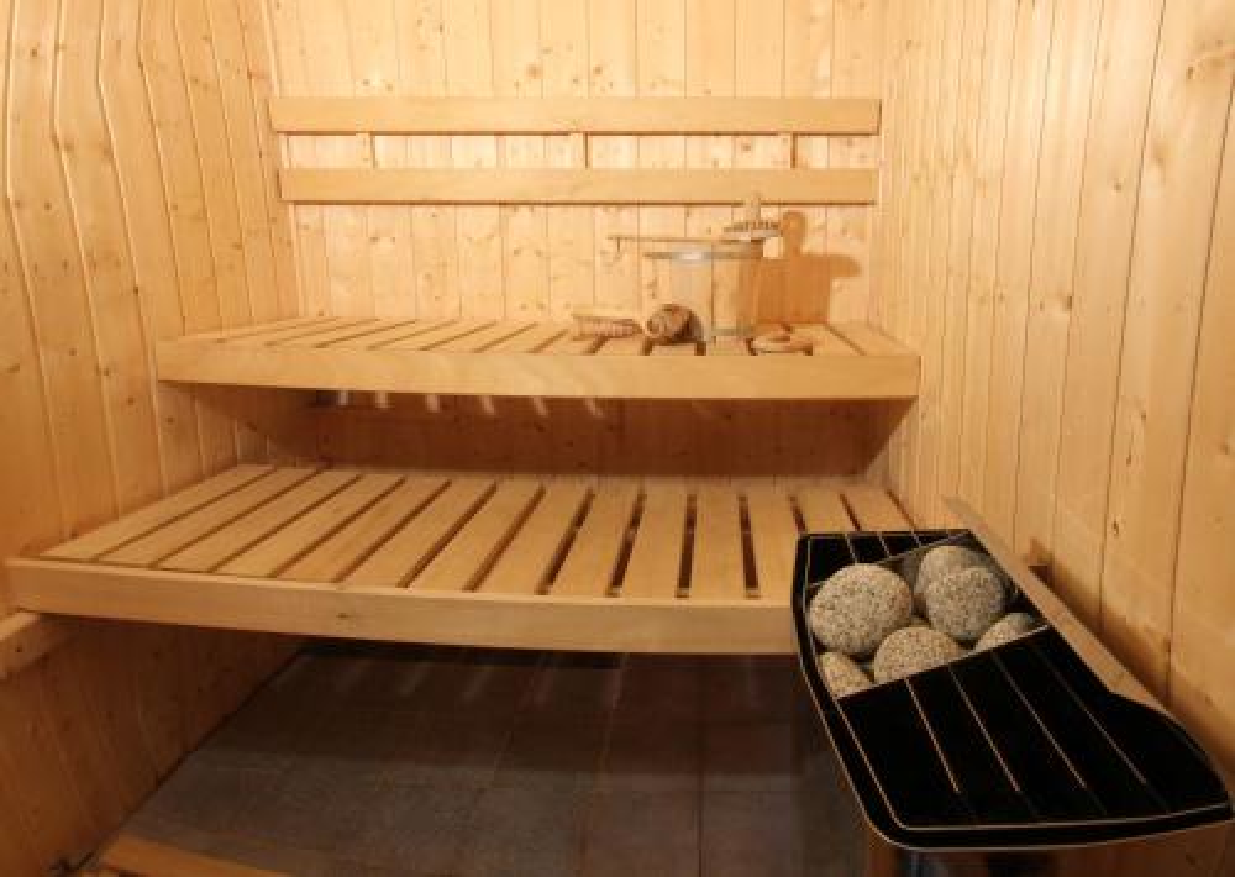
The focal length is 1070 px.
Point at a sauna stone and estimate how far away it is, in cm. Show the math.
Location: (860, 608)
Edge pixels: (813, 631), (907, 586)
Size in pixels = sqrt((907 - 813)^2 + (631 - 586)^2) = 104 px
Physical size: about 10.0 cm
Distance = focal length * physical size / size in pixels = 1070 * 10.0 / 104 = 102.9 cm
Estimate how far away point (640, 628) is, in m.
1.416
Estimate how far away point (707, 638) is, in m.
1.412
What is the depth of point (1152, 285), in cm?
93.9
